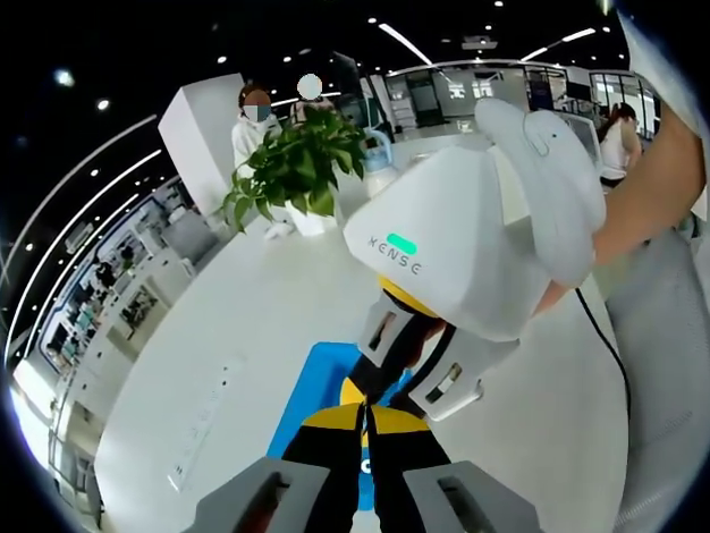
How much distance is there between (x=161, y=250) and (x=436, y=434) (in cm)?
271.5

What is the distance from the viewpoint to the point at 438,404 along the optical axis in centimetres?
11.3

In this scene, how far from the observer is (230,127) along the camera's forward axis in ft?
7.436

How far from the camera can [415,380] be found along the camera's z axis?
12.4 centimetres

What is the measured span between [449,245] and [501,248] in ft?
0.053

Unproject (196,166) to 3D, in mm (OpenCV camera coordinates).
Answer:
(-1949, -1270, 2283)

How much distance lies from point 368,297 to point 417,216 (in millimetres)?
329

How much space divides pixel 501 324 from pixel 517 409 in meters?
0.209

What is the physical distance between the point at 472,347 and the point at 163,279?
8.712ft

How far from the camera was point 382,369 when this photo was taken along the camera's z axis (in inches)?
5.52

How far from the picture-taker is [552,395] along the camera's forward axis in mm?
163

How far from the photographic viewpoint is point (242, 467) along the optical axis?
21.2cm

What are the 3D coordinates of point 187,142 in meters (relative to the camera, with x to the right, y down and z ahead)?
(-2.005, -1.525, 2.052)

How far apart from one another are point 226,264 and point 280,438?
699mm

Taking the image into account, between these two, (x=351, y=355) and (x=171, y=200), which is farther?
(x=171, y=200)

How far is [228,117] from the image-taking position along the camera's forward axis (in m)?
2.200

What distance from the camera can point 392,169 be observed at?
2.058 ft

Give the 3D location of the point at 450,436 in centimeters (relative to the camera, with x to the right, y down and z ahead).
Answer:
(9.7, 17.2, 18.4)

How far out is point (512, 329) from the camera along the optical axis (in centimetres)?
6.6

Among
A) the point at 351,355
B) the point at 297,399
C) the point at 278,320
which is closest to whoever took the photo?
the point at 297,399

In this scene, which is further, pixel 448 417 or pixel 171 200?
pixel 171 200

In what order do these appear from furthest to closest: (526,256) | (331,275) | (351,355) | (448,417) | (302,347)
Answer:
(331,275) > (302,347) > (351,355) > (448,417) > (526,256)

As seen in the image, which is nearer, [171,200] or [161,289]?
[161,289]
